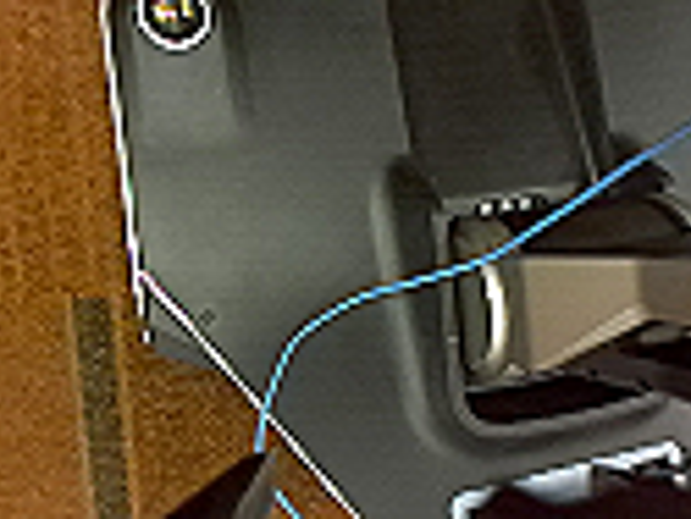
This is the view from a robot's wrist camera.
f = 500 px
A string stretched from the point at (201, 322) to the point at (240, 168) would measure 12.4 centimeters.
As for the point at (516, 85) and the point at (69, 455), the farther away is the point at (69, 455).
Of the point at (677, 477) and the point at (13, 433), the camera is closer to the point at (677, 477).
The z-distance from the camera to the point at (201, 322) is 38.3 centimeters.
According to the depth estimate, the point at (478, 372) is 36.9 centimeters from the camera.
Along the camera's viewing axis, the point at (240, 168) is 39.4 centimeters out.
